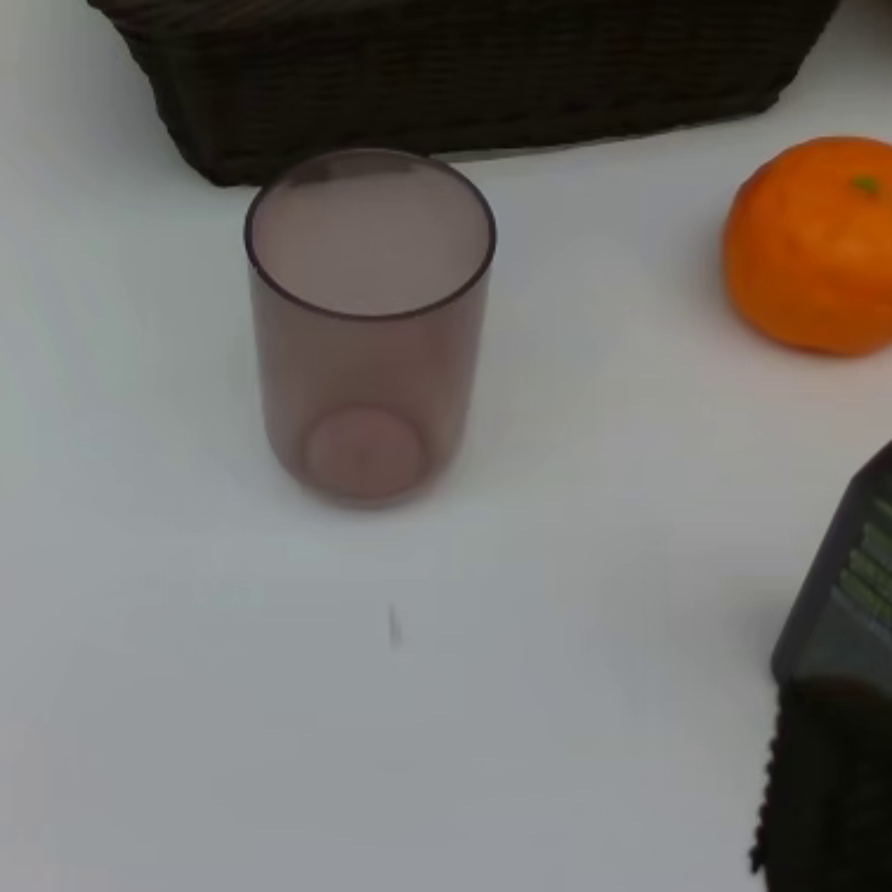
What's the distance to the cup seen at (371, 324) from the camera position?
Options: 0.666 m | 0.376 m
0.376 m
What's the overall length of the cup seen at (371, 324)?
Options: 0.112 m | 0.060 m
0.112 m
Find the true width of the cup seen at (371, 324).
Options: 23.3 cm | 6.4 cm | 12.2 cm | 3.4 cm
6.4 cm
